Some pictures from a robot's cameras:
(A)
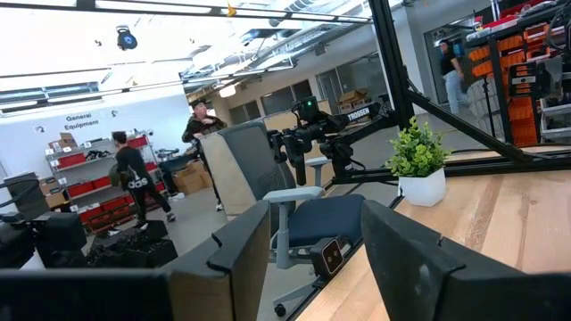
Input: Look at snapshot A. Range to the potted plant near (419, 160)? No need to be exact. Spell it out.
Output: fifty-six centimetres
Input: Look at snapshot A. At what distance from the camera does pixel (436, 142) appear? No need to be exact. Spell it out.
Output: fifty-six centimetres
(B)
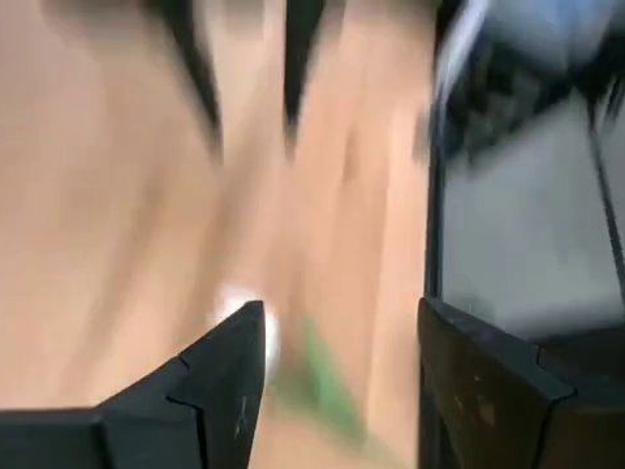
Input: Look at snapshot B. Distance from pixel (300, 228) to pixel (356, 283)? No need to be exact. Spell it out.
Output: seven centimetres
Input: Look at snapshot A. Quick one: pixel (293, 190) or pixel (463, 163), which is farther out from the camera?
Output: pixel (293, 190)
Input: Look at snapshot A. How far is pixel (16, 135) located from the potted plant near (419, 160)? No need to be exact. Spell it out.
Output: five hundred fifty-two centimetres
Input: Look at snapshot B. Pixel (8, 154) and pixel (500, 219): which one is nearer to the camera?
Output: pixel (8, 154)
